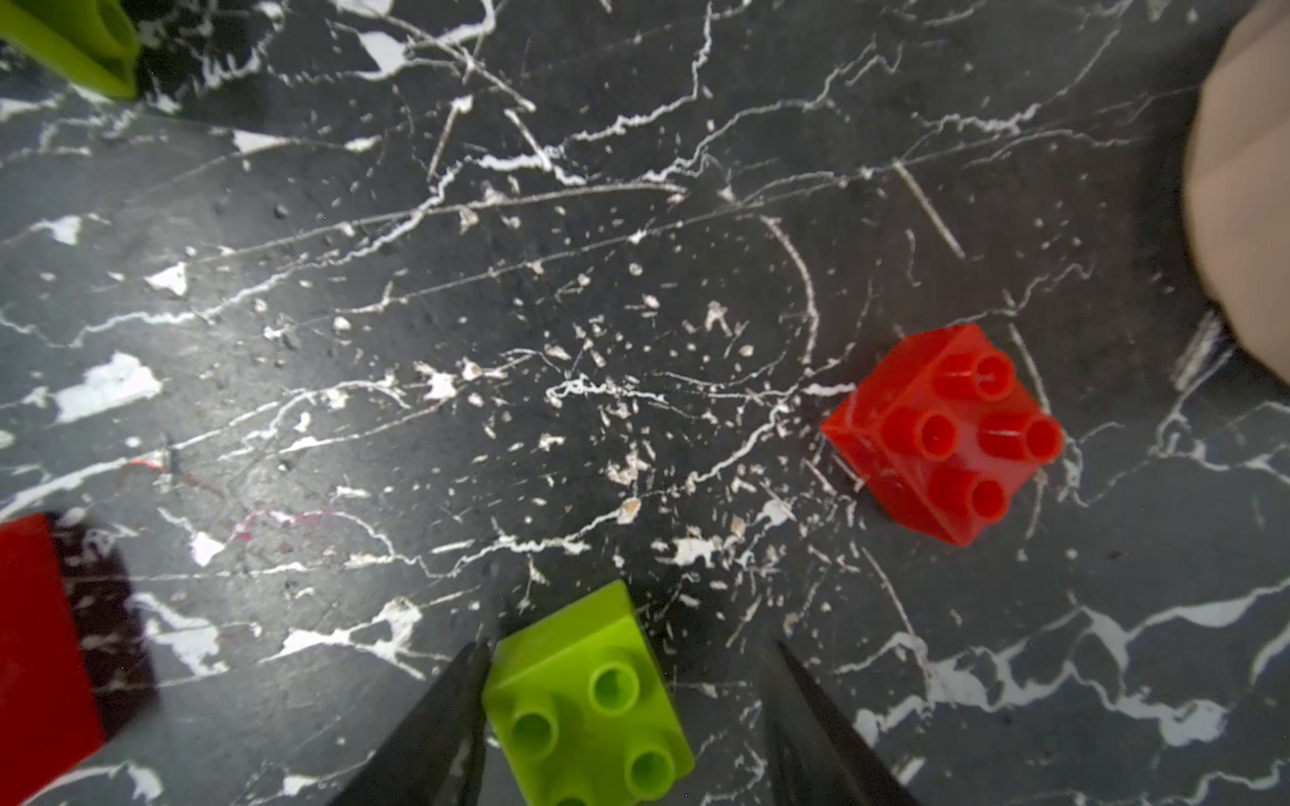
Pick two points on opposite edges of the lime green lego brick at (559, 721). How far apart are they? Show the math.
True size ≈ 3.1 cm
Opposite edges: (502, 746), (662, 679)
Size in pixels = √((662 − 502)² + (746 − 679)²) = 173 px
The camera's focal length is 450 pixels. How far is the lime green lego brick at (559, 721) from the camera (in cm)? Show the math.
Depth = focal length × true size ÷ size in pixels = 450 × 3.1 ÷ 173 = 8.1 cm
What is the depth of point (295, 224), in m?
0.098
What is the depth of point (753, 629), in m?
0.110
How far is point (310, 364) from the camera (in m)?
0.098
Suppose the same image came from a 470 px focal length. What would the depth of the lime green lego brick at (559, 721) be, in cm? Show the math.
Depth = focal length × true size ÷ size in pixels = 470 × 3.1 ÷ 173 = 8.4 cm
